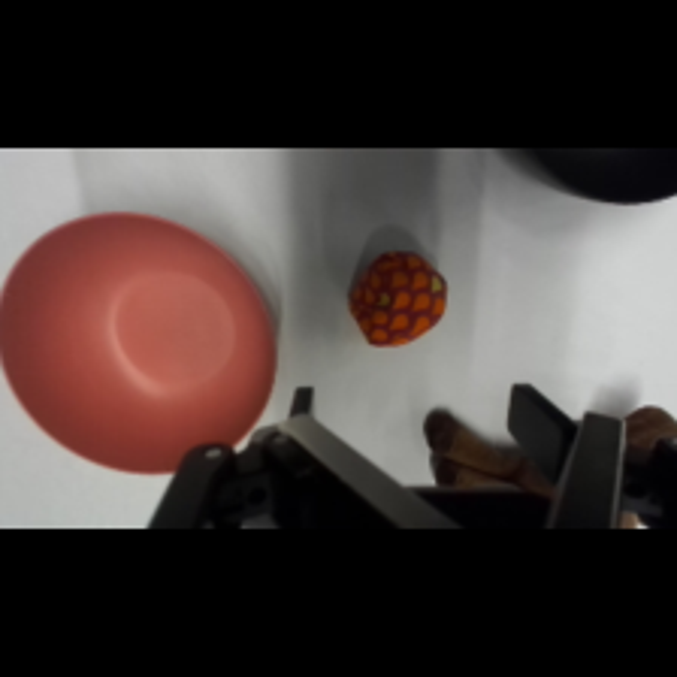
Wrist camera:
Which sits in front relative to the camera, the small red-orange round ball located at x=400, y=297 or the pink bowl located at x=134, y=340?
The small red-orange round ball

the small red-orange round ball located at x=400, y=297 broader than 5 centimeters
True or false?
True

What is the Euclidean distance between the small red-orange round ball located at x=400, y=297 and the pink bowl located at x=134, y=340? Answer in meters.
0.210 meters

